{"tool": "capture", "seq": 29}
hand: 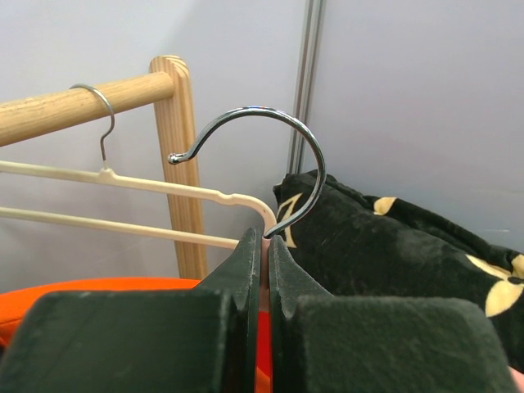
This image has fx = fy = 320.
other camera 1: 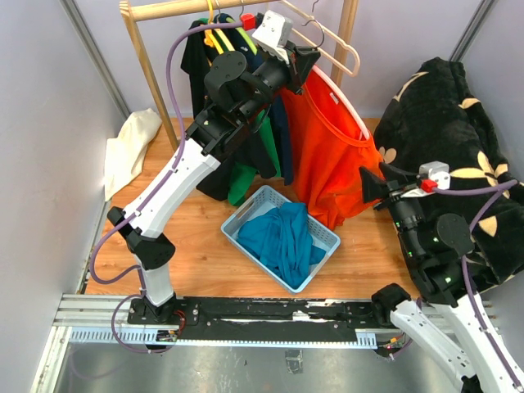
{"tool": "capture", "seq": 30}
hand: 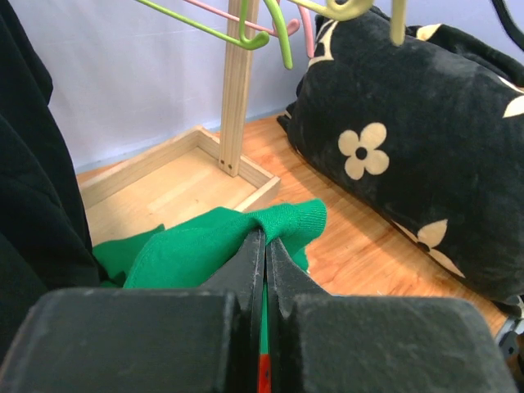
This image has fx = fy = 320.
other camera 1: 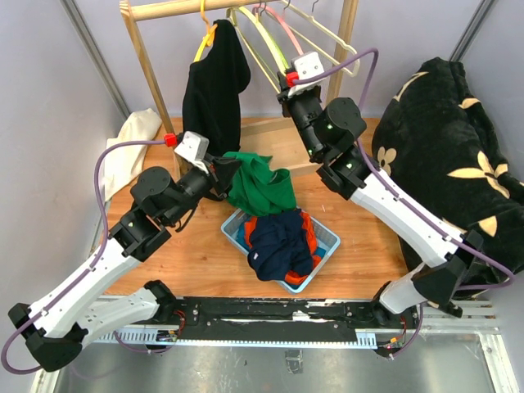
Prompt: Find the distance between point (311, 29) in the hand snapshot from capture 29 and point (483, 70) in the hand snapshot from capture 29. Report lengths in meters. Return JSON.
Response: {"estimate_m": 0.330}

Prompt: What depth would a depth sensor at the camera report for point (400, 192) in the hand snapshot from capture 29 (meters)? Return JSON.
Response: {"estimate_m": 0.673}

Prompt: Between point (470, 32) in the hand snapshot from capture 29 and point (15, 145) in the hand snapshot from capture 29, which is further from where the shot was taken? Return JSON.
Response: {"estimate": "point (470, 32) in the hand snapshot from capture 29"}

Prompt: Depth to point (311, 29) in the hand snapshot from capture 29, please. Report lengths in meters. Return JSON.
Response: {"estimate_m": 0.657}

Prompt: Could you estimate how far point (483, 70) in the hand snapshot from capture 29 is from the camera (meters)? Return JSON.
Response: {"estimate_m": 0.508}

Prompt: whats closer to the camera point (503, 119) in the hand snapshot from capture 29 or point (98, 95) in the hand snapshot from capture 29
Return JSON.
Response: {"estimate": "point (98, 95) in the hand snapshot from capture 29"}

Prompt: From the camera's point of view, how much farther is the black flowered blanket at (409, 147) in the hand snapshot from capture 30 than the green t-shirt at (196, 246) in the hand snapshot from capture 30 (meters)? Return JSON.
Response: {"estimate_m": 0.379}

